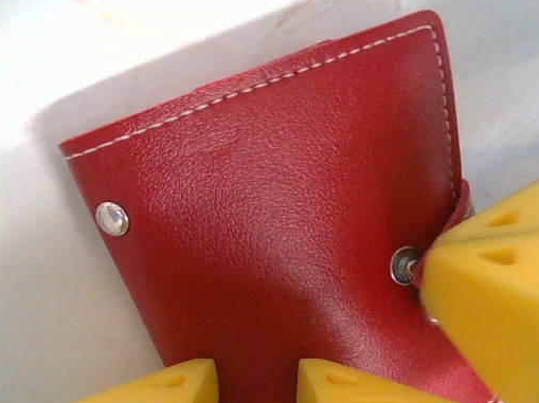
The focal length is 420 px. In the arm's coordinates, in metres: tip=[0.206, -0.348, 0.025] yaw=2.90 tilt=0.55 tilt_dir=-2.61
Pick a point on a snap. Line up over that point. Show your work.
Snap: at (403, 264)
Spot straight below the gripper: (255, 377)
Offset right in the image: about 0.033 m
Offset up in the image: about 0.024 m
Image right, in the arm's axes = (cos(yaw), sin(yaw)) = (cos(2.90), sin(2.90)) = (-0.971, 0.239)
Image up, in the arm's axes = (-sin(yaw), cos(yaw)) = (-0.239, -0.971)
Move = offset right * image right + offset up * image up = 0.033 * (-0.971, 0.239) + 0.024 * (-0.239, -0.971) = (-0.038, -0.015) m
Goal = tip + move = (0.206, -0.348) + (-0.038, -0.015) = (0.168, -0.363) m
Distance to move = sqrt((-0.038)^2 + (-0.015)^2) = 0.041 m
Lined up before the move (within 0.02 m)? 0.041 >= 0.02, so no
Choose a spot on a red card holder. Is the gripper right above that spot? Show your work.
Red card holder: at (269, 234)
Spot straight below the gripper: (255, 377)
Offset right in the image: about 0.001 m
Offset up in the image: about 0.033 m
Image right, in the arm's axes = (cos(yaw), sin(yaw)) = (cos(2.90), sin(2.90)) = (-0.971, 0.239)
Image up, in the arm's axes = (-sin(yaw), cos(yaw)) = (-0.239, -0.971)
Move = offset right * image right + offset up * image up = 0.001 * (-0.971, 0.239) + 0.033 * (-0.239, -0.971) = (-0.009, -0.032) m
Goal = tip + move = (0.206, -0.348) + (-0.009, -0.032) = (0.197, -0.380) m
Distance to move = sqrt((-0.009)^2 + (-0.032)^2) = 0.033 m
Lined up (within 0.02 m)? 0.033 >= 0.02, so no
